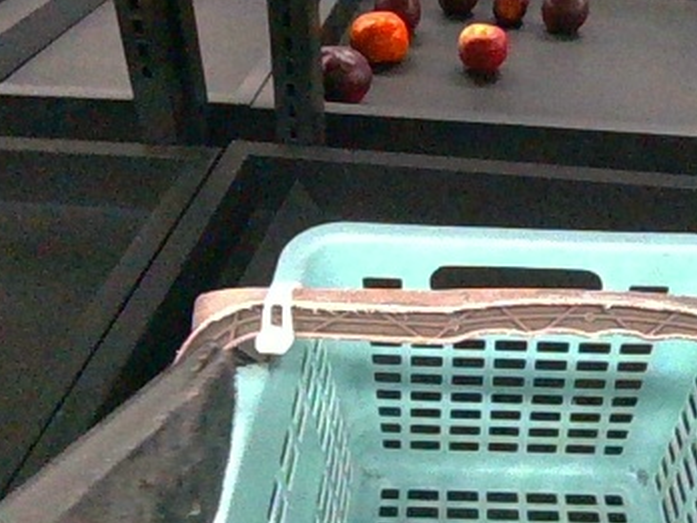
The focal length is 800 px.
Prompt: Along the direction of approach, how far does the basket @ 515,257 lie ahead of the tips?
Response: Something like 32.8 cm.

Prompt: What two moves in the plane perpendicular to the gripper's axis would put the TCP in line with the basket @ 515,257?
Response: Go 2.8 cm to the right and 21.3 cm down.

